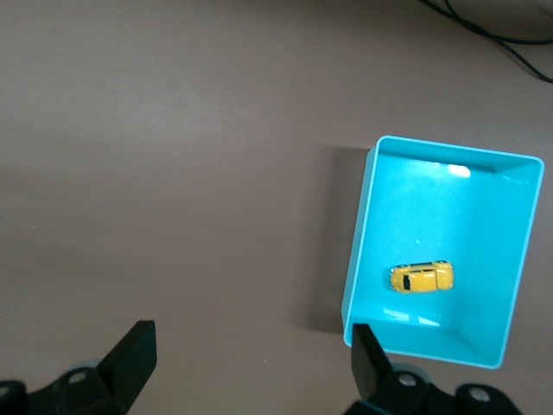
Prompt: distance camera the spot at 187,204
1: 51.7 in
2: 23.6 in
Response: 2

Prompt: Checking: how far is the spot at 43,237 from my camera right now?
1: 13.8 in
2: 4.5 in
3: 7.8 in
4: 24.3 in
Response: 4

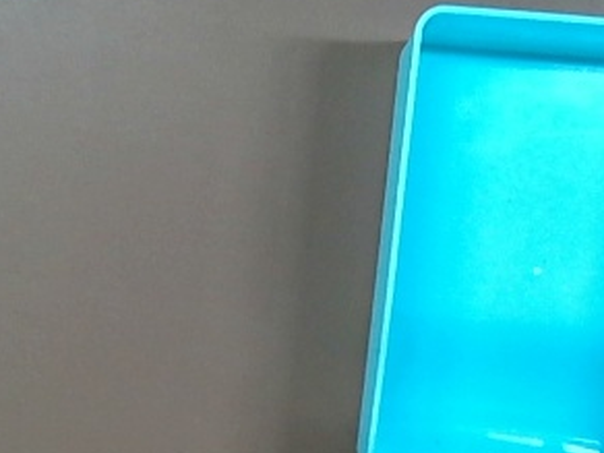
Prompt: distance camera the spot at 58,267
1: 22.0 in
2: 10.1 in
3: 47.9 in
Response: 1

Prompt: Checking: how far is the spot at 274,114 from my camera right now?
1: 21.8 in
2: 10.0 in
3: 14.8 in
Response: 1

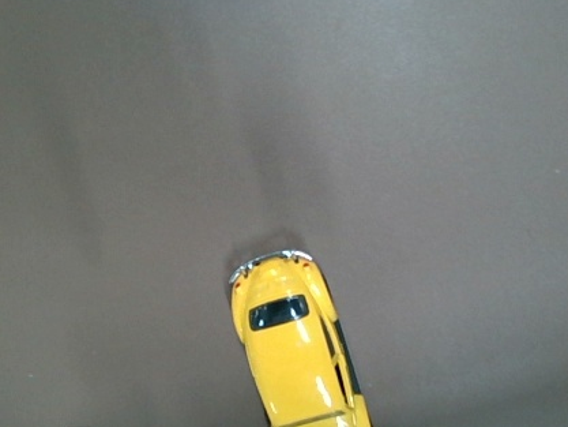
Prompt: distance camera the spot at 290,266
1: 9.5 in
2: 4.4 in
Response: 1

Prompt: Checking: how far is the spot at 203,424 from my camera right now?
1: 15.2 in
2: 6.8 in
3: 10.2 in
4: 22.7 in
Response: 3

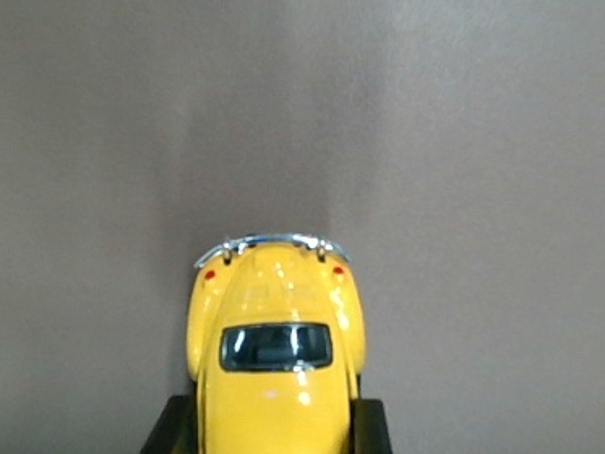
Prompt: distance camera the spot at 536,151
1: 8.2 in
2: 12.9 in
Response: 1

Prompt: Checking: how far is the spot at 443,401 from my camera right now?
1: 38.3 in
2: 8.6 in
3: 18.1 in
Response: 2

